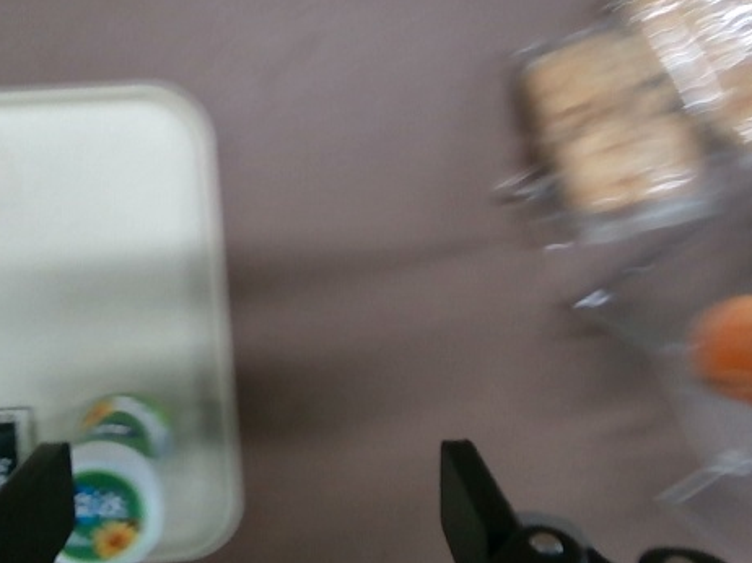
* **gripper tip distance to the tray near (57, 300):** 22.4 centimeters.
